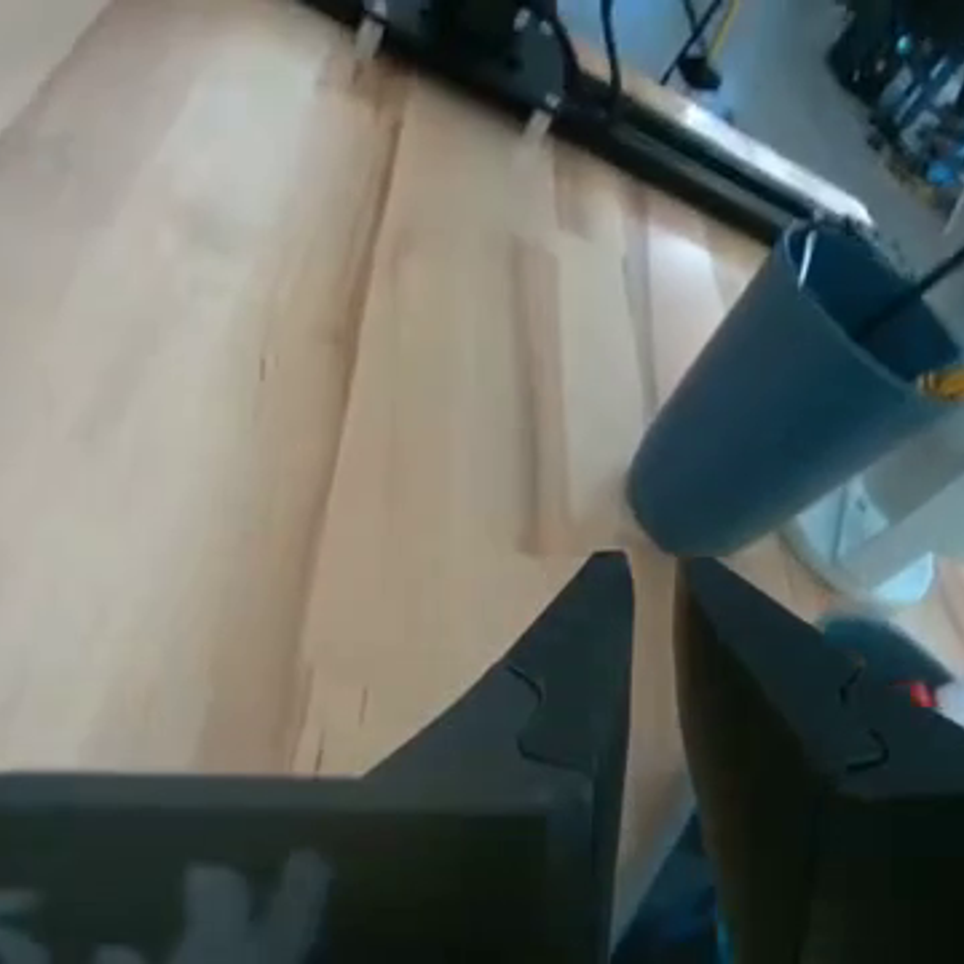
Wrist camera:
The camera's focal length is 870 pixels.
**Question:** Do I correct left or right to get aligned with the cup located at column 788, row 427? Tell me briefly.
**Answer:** Looks like right.

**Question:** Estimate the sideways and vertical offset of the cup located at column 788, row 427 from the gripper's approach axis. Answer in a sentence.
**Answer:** It's 5.9 cm to the right and 3.0 cm down in the gripper's frame.

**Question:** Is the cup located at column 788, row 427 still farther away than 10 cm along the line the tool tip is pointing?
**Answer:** Yes

